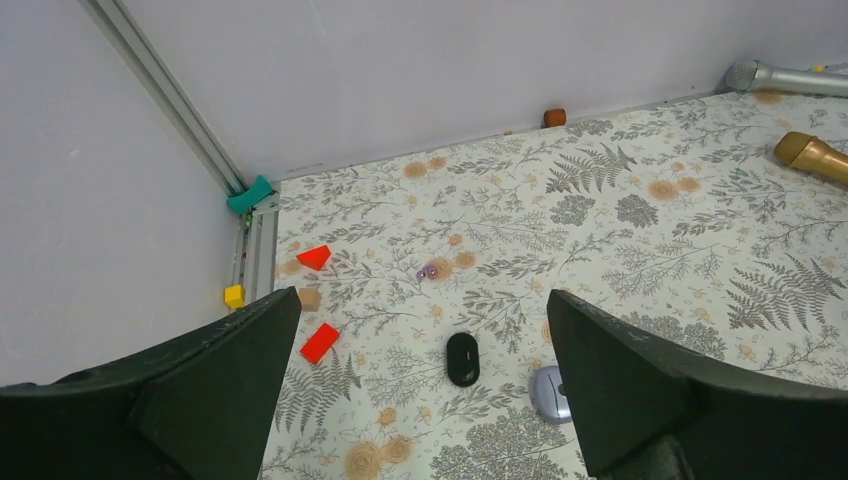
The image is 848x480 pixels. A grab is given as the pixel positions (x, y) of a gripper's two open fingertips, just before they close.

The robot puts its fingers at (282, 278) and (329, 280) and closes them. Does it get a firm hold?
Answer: No

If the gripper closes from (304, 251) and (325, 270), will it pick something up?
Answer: Yes

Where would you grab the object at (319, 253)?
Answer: [[291, 257], [336, 261]]

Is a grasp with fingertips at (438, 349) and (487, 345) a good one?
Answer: Yes

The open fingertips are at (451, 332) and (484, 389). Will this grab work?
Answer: Yes

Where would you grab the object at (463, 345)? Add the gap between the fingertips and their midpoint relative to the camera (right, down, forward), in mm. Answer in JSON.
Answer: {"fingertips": [[439, 362], [489, 361]], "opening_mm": 61, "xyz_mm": [47, 144, 530]}

